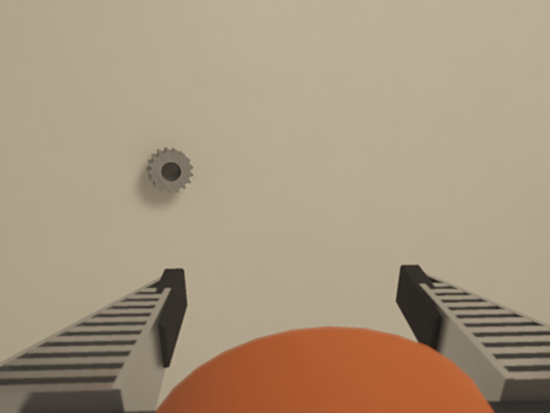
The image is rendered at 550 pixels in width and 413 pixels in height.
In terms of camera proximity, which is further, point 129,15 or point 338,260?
point 338,260

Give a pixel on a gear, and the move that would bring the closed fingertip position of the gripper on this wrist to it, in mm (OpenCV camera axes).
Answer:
[175,178], offset (-78, -46, 153)

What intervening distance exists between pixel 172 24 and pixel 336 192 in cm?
18.7

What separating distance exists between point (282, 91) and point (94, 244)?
18.5 cm

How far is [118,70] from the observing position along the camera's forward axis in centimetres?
26.6

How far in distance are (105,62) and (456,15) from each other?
30.3 centimetres

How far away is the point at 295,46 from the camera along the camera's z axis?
30.6 centimetres

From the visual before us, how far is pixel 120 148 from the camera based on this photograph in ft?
0.91

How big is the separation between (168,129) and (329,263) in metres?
0.19

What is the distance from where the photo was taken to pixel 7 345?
28.0cm

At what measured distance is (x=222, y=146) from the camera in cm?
30.3

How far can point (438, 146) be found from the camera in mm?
376

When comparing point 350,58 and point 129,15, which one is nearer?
point 129,15

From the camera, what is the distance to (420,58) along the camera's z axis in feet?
1.14

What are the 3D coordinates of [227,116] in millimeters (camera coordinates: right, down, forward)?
(-37, -69, 299)

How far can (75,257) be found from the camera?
28.3cm

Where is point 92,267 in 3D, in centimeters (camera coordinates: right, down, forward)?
(-13.6, 4.5, 28.9)

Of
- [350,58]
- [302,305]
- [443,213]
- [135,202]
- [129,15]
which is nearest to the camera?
[129,15]
